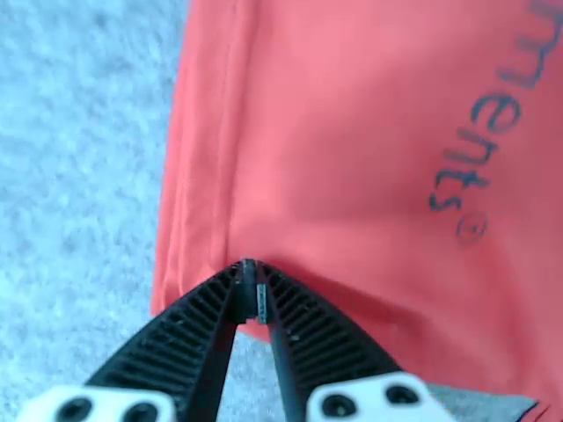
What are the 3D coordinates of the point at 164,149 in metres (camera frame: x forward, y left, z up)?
(0.134, 0.035, 0.019)

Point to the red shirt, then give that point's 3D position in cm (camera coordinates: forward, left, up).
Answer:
(352, 158), at (11.7, -2.4, 1.4)

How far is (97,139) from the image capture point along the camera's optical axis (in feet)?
0.433

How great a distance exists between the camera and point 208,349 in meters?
0.091

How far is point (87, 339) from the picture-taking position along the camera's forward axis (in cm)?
17.4

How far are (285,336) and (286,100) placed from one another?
6.4cm

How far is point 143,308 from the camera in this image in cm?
16.6

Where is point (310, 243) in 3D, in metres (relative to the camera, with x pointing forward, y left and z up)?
(0.129, -0.013, -0.012)

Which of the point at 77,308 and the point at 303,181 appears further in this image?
the point at 77,308

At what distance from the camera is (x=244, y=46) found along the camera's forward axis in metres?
0.110

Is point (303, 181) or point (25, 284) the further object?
point (25, 284)

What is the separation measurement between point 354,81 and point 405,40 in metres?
0.016

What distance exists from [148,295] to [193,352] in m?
0.080

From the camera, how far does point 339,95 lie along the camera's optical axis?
11.1 centimetres

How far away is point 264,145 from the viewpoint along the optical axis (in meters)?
0.120

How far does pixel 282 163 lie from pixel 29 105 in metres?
0.082

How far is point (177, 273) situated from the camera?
5.60 inches
